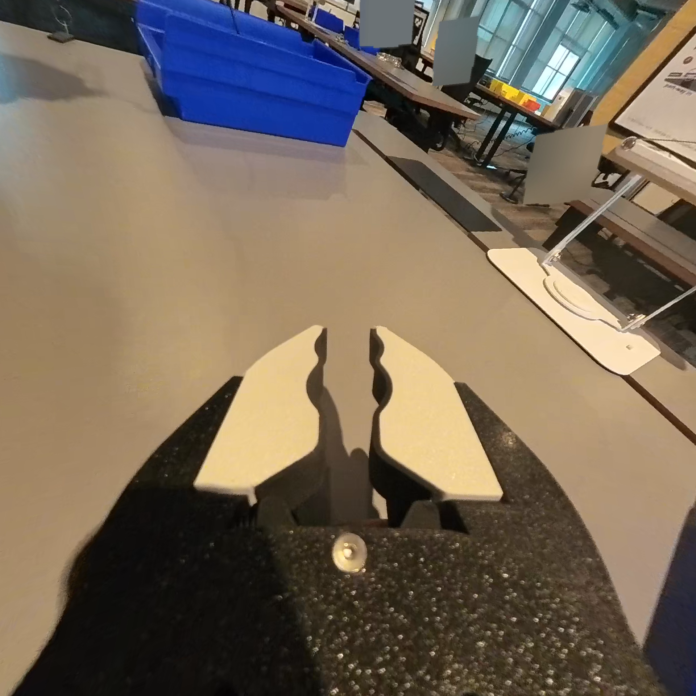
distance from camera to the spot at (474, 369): 0.26 meters
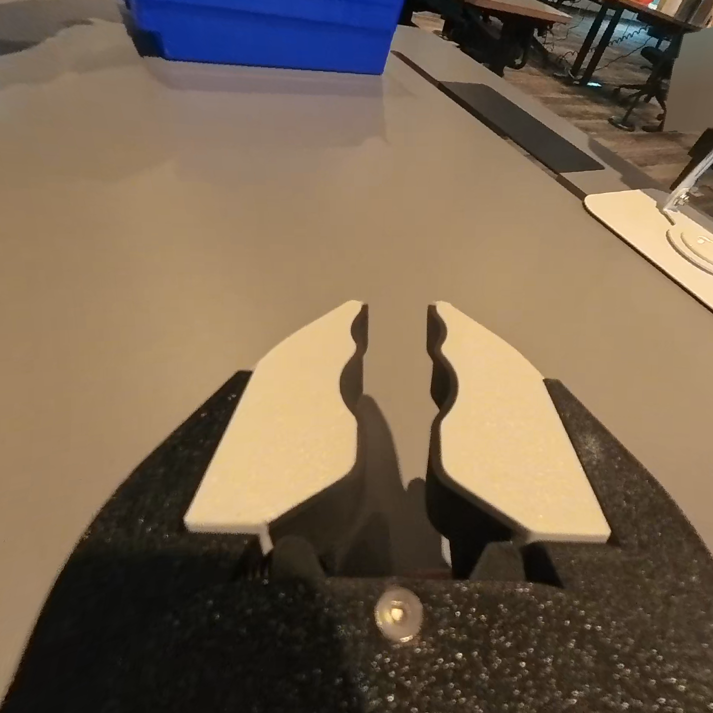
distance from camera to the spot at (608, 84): 4.10 meters
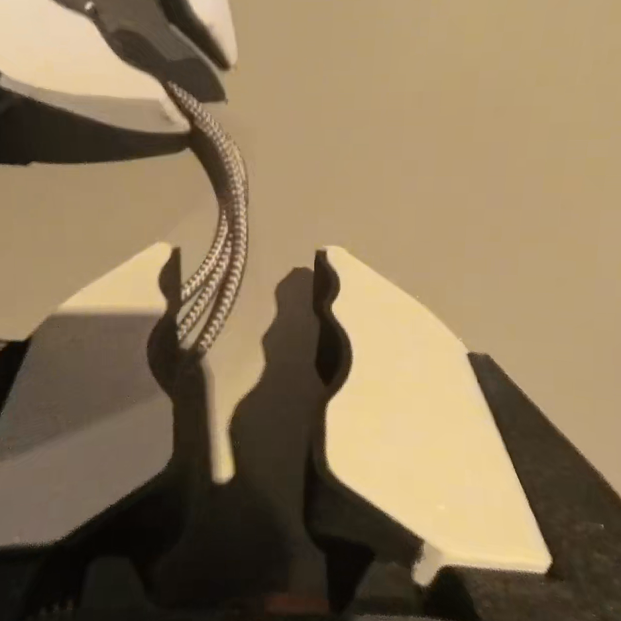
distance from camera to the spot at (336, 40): 0.19 meters
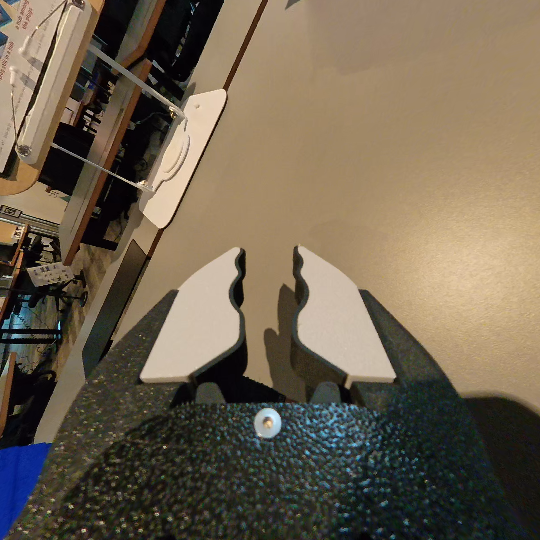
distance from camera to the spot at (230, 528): 0.04 meters
